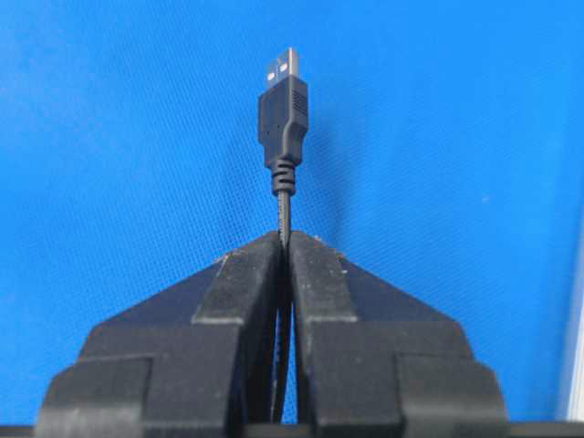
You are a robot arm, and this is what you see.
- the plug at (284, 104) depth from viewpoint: 6.5 in
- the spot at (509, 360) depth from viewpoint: 6.6 in
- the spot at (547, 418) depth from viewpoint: 6.5 in
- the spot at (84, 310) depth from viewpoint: 6.7 in
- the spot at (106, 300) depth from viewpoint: 6.8 in
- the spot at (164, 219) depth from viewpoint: 7.0 in
